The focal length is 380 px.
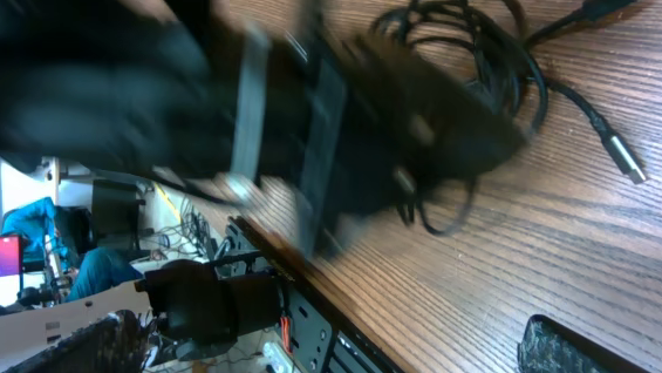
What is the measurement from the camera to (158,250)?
10.646 ft

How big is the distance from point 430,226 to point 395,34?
6.68 inches

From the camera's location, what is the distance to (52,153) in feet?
0.389

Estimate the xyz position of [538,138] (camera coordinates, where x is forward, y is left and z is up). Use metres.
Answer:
(0.245, -0.136, 0.031)

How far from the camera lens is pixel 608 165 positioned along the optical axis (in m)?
0.216

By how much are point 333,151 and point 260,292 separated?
0.334m

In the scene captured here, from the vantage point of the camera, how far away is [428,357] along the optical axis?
31.3cm

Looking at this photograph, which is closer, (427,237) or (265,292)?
(427,237)

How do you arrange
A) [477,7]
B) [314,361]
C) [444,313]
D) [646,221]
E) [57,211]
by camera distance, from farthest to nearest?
[57,211], [314,361], [444,313], [477,7], [646,221]

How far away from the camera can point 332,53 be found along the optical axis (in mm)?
106

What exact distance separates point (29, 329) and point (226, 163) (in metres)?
0.259

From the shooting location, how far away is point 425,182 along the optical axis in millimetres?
158

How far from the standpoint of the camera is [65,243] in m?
3.156

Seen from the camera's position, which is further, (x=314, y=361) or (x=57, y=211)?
(x=57, y=211)

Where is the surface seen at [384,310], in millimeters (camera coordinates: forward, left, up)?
(348, -50, -114)

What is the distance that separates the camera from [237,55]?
0.121 metres

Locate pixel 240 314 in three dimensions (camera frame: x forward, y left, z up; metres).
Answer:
(0.387, 0.092, -0.131)

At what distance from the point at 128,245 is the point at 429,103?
3.931 m

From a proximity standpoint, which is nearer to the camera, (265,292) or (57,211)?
(265,292)

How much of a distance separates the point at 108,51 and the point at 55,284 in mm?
2526

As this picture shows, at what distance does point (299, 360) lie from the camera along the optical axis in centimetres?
40.7

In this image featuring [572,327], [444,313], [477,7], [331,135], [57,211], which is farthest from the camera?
[57,211]

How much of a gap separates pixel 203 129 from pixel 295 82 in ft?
0.107
